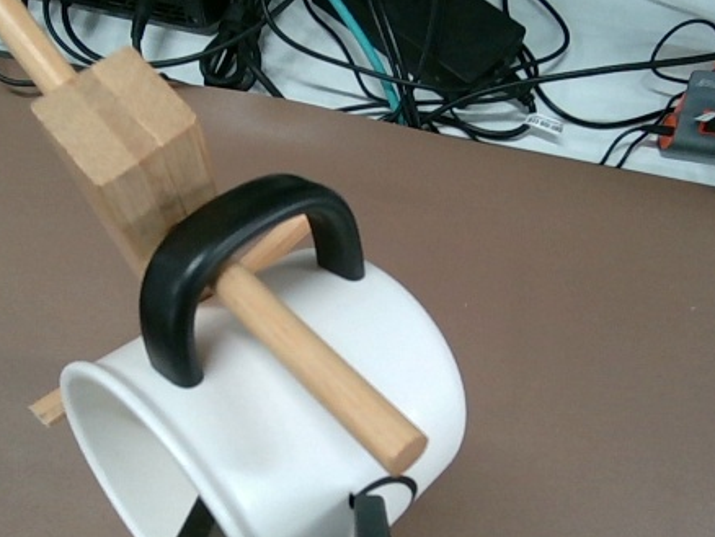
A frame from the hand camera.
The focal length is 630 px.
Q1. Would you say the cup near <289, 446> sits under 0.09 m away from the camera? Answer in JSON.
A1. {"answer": false}

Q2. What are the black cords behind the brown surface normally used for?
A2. Carrying power or data

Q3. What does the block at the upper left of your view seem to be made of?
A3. Light-coloured wood

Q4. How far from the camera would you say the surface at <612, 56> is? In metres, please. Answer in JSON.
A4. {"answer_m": 0.602}

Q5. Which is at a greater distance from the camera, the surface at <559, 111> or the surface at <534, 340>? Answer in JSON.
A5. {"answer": "surface at <559, 111>"}

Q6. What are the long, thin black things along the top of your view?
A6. They are electrical cables.

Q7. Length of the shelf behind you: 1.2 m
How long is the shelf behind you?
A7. 1.2 m

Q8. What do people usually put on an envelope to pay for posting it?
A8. A postage stamp

